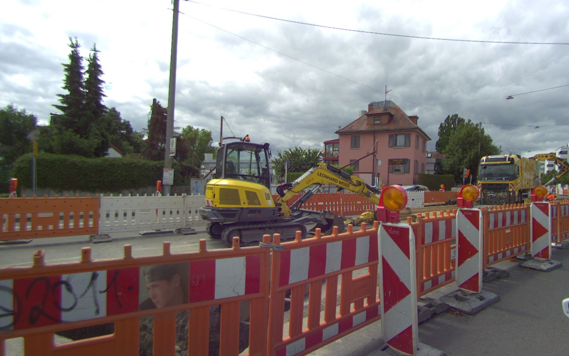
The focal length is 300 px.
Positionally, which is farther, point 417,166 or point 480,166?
point 417,166

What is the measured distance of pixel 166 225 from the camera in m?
8.72

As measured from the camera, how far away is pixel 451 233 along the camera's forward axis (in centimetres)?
418

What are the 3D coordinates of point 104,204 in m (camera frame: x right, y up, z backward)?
(-4.65, -0.67, -7.79)

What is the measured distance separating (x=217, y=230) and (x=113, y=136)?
57944 mm

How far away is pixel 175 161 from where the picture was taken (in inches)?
673

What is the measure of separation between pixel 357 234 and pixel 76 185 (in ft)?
44.7

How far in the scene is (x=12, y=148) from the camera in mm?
18126

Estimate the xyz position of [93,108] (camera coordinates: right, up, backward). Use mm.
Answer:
(-12504, 4392, -19811)

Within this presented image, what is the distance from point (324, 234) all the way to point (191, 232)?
3.82 metres

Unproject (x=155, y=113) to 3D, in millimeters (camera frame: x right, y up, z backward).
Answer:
(-8136, 3949, -19162)

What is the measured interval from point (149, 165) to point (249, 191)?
11.0 metres

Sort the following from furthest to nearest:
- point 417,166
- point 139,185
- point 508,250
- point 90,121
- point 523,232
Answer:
1. point 417,166
2. point 90,121
3. point 139,185
4. point 523,232
5. point 508,250

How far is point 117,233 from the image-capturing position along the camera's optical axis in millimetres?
8489

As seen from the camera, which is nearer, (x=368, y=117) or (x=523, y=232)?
(x=523, y=232)

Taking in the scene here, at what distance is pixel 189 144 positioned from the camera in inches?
785

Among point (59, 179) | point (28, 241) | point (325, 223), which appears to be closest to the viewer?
point (28, 241)

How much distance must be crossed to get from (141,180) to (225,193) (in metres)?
10.9

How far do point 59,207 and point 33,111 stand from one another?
61.6ft

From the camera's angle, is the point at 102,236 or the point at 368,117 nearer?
the point at 102,236

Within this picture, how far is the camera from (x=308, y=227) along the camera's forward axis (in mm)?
9123

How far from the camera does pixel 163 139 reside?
60.3ft

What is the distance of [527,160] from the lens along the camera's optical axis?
25.2m
